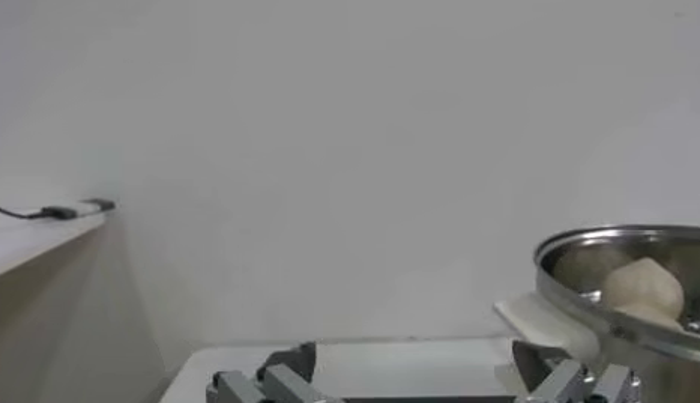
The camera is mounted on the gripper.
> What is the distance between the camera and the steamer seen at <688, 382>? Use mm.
Roughly 272 mm.
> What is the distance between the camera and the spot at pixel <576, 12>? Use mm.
Roughly 655 mm.
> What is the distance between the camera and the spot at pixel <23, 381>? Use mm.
Roughly 773 mm.
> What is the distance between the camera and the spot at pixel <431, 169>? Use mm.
Roughly 698 mm.
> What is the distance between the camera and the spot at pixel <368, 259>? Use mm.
Roughly 725 mm.
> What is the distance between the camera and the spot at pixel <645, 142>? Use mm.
Roughly 684 mm.
